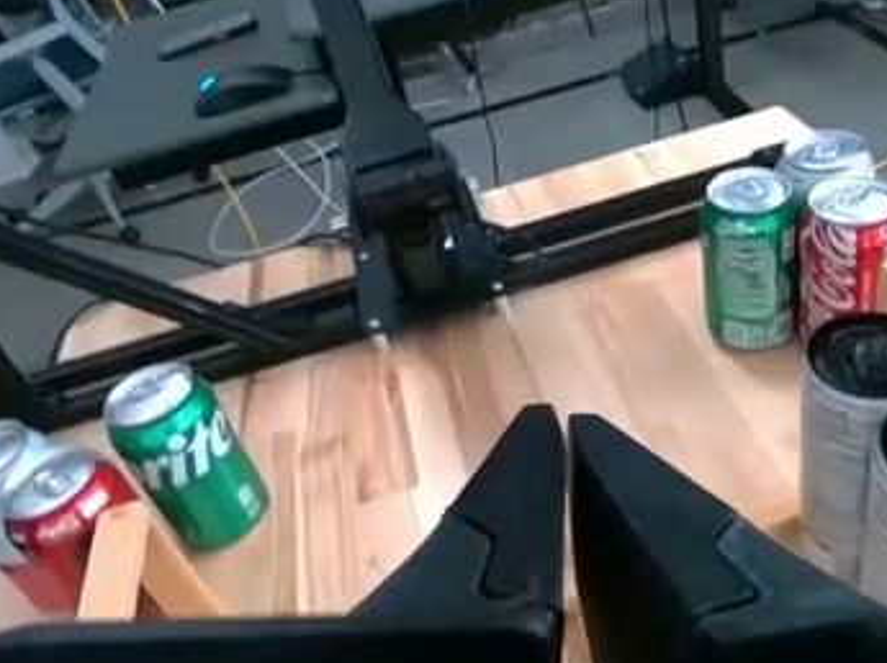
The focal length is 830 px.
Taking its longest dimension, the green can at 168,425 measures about 12.8 cm.
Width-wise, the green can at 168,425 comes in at 6.0 cm.
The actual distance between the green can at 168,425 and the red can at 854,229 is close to 42.6 cm.
